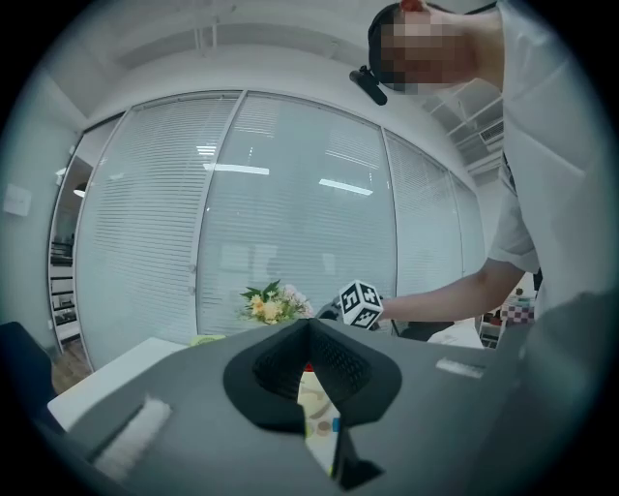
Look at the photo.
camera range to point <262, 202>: 66.0 cm
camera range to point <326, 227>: 73.1 cm
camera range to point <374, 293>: 30.3 cm
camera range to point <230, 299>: 58.3 cm
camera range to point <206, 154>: 58.7 cm
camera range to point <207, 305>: 55.0 cm
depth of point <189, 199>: 55.5 cm
